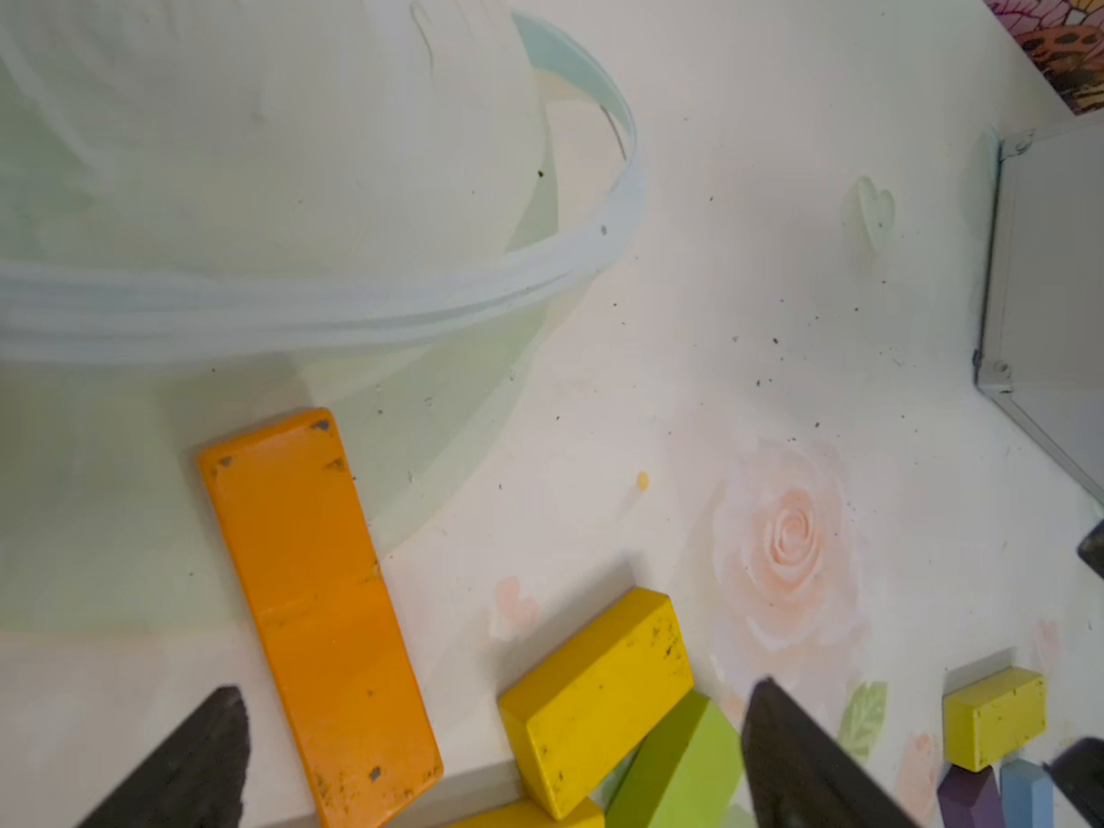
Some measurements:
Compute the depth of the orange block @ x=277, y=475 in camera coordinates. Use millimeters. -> around 137mm
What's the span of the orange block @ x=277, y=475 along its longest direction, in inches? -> around 3.6in
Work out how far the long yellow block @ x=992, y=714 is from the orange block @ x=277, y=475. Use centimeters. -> around 37.7cm
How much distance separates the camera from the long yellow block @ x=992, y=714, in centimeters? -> around 31.4cm
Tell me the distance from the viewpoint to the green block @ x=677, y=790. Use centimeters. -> around 19.7cm
